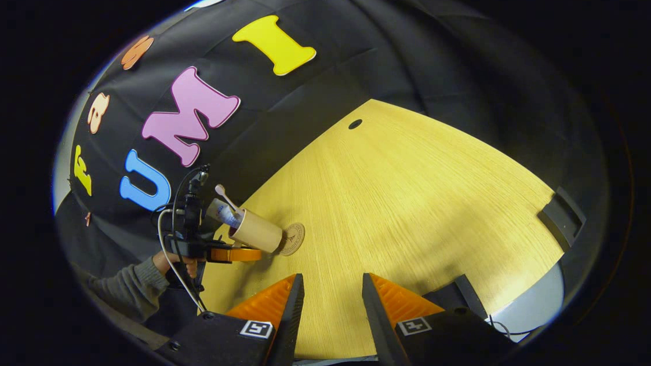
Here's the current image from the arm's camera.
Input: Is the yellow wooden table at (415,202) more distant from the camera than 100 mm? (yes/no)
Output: yes
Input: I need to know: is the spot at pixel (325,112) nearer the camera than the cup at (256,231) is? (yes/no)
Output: no
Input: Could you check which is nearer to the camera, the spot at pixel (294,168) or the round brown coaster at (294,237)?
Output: round brown coaster at (294,237)
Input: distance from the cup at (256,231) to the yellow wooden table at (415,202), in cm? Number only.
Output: 28.1
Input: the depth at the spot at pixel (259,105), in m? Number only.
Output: 0.576
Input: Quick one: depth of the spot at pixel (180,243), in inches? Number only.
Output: 9.1
